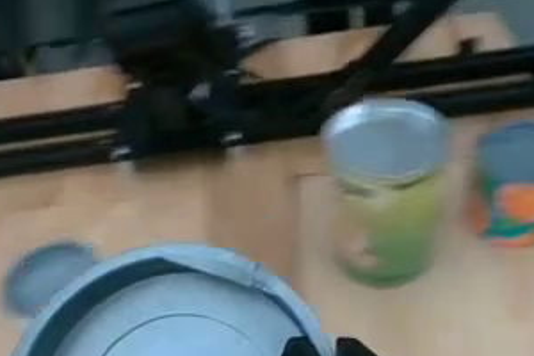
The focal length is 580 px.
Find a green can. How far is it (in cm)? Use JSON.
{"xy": [388, 132], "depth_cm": 32.4}
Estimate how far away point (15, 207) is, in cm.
54.4
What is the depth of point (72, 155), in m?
0.56
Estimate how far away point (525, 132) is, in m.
0.36
